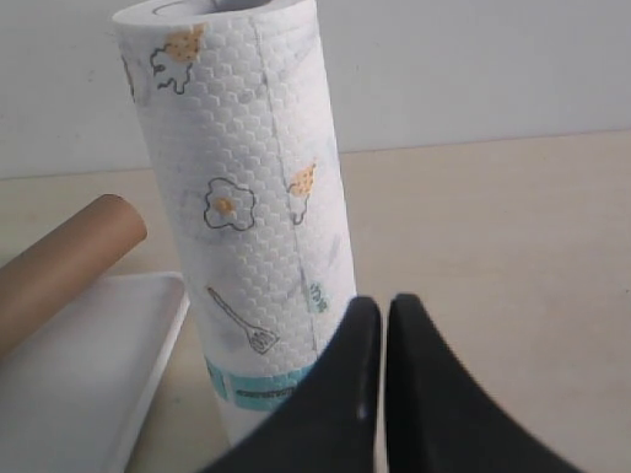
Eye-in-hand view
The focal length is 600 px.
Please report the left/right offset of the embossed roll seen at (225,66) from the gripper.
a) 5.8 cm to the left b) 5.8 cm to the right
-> a) 5.8 cm to the left
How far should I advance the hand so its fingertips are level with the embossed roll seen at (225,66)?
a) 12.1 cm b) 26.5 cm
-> a) 12.1 cm
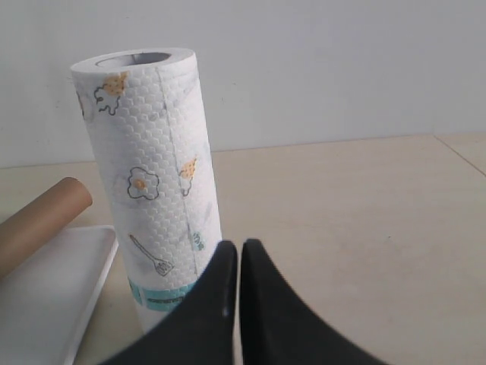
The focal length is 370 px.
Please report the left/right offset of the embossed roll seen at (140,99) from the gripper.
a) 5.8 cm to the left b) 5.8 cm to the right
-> a) 5.8 cm to the left
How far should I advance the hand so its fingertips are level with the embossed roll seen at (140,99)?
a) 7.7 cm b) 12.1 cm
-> b) 12.1 cm
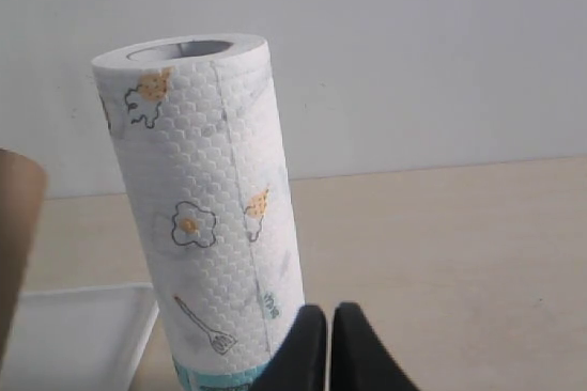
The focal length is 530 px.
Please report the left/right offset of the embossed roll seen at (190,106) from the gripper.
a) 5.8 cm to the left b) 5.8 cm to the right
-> a) 5.8 cm to the left
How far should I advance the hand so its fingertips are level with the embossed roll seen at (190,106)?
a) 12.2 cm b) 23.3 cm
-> a) 12.2 cm
